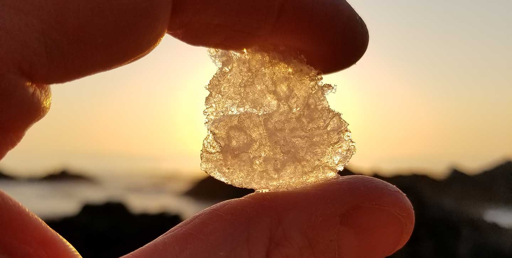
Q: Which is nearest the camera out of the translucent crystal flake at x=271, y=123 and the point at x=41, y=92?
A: The point at x=41, y=92
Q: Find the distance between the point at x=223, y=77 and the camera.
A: 13.9 centimetres
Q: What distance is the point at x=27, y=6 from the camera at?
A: 10.5 centimetres
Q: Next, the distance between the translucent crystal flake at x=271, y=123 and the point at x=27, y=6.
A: 5.5 centimetres
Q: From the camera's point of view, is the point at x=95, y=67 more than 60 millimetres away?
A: Yes
